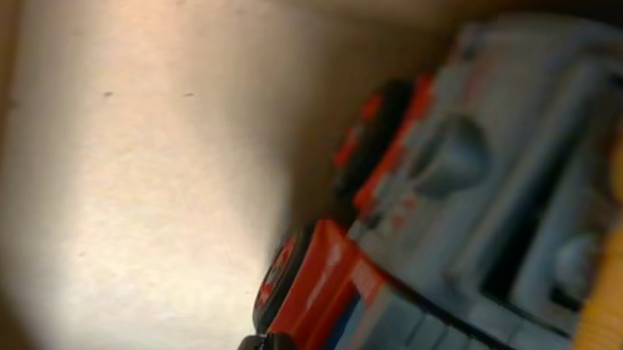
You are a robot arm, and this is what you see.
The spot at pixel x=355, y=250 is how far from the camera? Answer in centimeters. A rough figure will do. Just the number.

9

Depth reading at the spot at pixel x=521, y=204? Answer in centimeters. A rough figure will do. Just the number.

7

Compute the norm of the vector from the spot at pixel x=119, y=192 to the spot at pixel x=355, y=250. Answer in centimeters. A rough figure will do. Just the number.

8

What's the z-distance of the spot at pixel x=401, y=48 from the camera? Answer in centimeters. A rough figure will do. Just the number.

14

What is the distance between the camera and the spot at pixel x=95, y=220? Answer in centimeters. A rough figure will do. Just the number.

14

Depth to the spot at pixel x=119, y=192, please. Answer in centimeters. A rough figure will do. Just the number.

14

